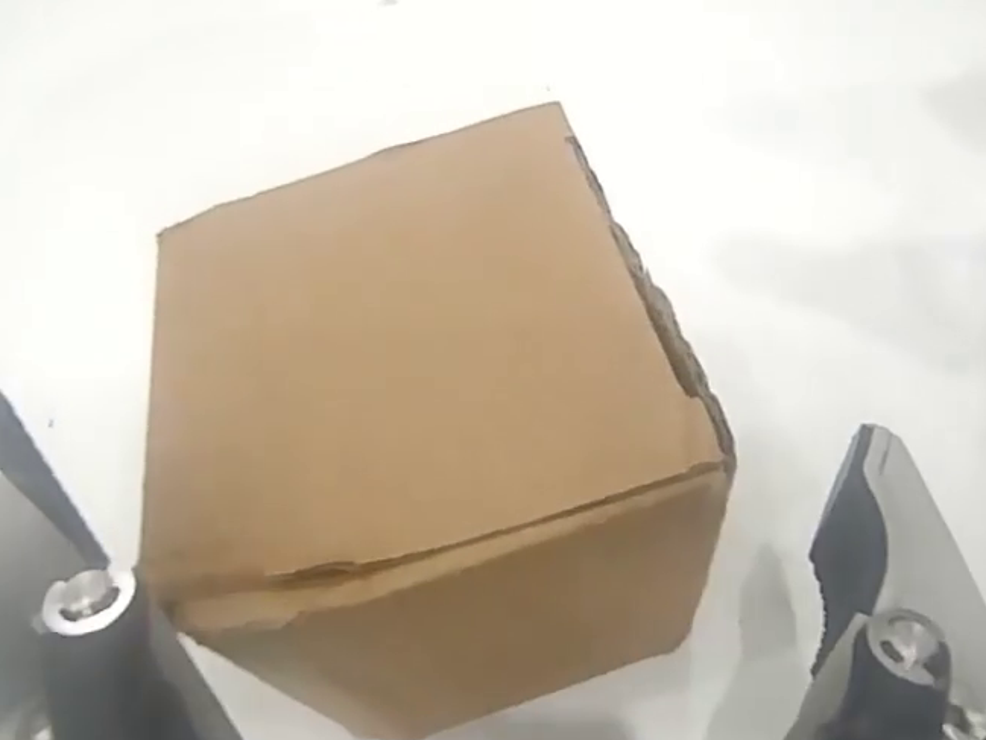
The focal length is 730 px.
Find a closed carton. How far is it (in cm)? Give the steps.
Location: (412, 392)
Edge pixels: (142, 533), (688, 345)
Size in the image = √((688 − 142)² + (533 − 345)²) = 577 px
Physical size ≈ 8.1 cm
Distance = focal length × physical size ÷ size in the image = 730 × 8.1 ÷ 577 = 10.2 cm
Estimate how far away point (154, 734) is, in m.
0.067
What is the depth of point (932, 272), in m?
0.205
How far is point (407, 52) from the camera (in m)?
0.301
